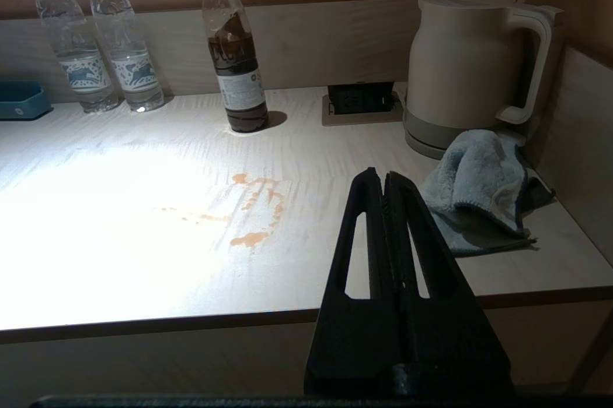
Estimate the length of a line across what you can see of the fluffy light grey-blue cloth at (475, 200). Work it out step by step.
Real size ≈ 12.3 cm
Endpoints: (463, 132), (486, 253)
Size in pixels = √((486 - 463)² + (253 - 132)²) = 123 px
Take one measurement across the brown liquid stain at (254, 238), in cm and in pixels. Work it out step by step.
Real size ≈ 3.4 cm
Endpoints: (237, 245), (268, 233)
Size in pixels = √((268 - 237)² + (245 - 233)²) = 33 px
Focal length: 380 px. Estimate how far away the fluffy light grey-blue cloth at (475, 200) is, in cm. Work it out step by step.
Depth = focal length × real size / size in pixels = 380 × 12.3 / 123 = 38.0 cm
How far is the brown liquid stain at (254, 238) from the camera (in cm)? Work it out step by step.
Depth = focal length × real size / size in pixels = 380 × 3.4 / 33 = 39.2 cm
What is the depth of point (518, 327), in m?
0.346
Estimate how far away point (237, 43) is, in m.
0.520
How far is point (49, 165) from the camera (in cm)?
53.2
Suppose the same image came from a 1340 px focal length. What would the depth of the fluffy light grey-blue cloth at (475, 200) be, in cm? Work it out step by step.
Depth = focal length × real size / size in pixels = 1340 × 12.3 / 123 = 134.0 cm
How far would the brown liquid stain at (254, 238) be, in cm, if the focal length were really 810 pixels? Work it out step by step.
Depth = focal length × real size / size in pixels = 810 × 3.4 / 33 = 83.5 cm
